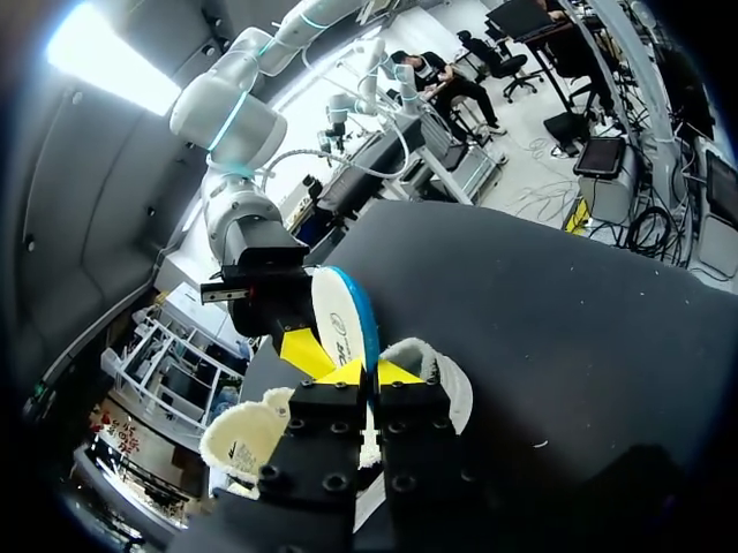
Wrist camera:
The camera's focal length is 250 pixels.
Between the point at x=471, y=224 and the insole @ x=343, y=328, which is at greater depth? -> The point at x=471, y=224 is more distant.
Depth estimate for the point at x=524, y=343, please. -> Depth: 13.4 centimetres.
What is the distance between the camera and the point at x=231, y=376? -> About 290.3 centimetres from the camera.
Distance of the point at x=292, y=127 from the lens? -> Depth: 383.4 centimetres.
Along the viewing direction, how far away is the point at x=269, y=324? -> About 16.8 centimetres.
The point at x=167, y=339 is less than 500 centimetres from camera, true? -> Yep
